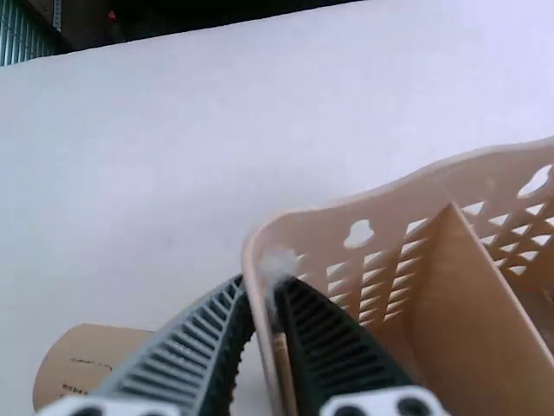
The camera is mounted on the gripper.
The range from the camera to the spot at pixel (57, 240) is 271 mm.
Straight-line distance, the spot at pixel (238, 256) to the spot at pixel (110, 396): 185 mm.
The estimated distance from the spot at pixel (40, 260) to the spot at pixel (31, 237) is 19 mm.
As the crow flies, the spot at pixel (467, 84) to the spot at pixel (151, 325) is 282 mm.
The camera depth at the spot at pixel (151, 325) is 250 mm.
